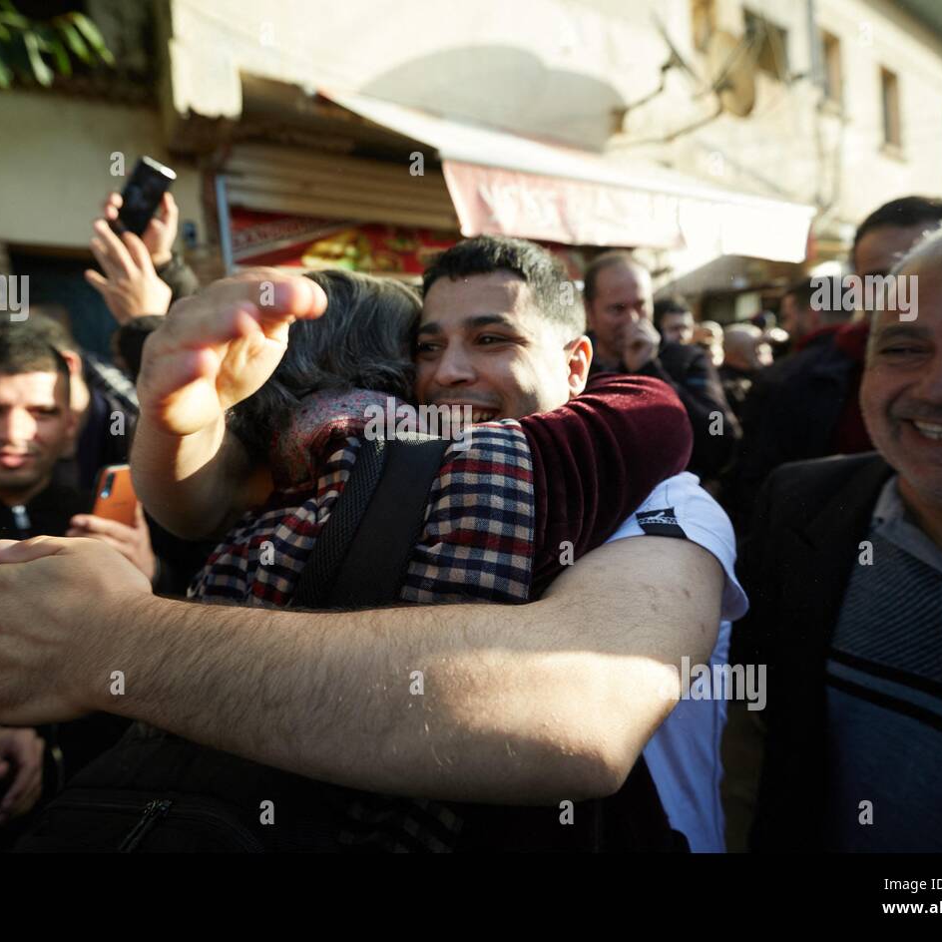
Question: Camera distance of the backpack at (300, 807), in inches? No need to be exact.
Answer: 18 in

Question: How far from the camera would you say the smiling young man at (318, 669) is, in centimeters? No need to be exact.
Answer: 41 cm

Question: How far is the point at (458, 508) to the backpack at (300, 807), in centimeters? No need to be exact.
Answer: 21 cm

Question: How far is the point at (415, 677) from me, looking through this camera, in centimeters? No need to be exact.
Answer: 40 cm

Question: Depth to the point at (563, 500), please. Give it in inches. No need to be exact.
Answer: 19 in

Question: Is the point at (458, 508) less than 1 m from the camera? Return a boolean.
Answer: true

